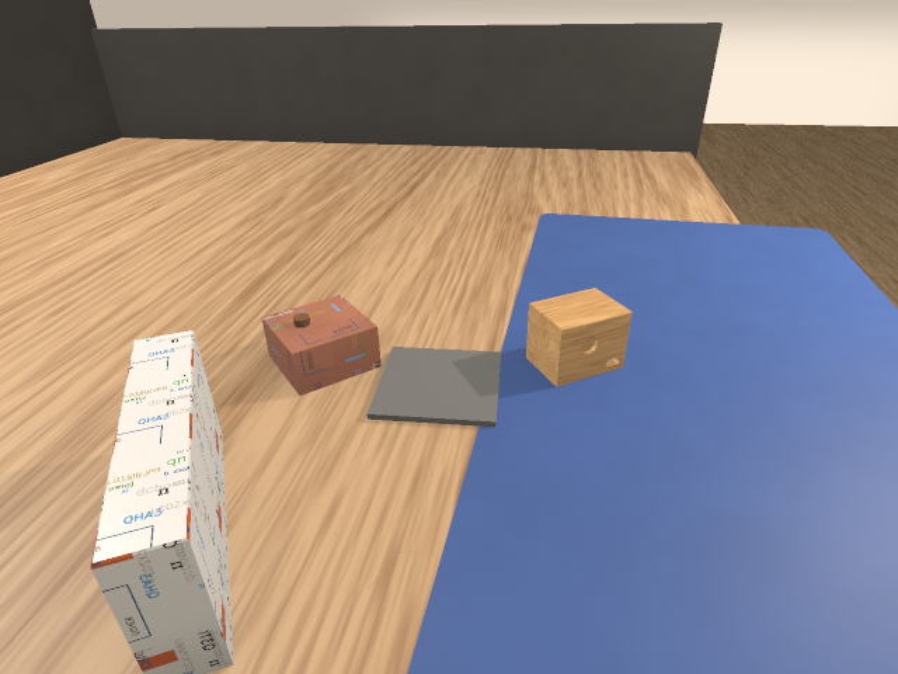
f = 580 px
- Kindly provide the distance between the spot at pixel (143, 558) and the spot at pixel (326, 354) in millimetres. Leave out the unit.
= 230
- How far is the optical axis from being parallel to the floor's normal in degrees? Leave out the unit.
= 59
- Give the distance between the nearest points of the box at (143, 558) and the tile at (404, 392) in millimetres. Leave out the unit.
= 97
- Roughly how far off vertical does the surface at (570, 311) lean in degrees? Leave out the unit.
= 90
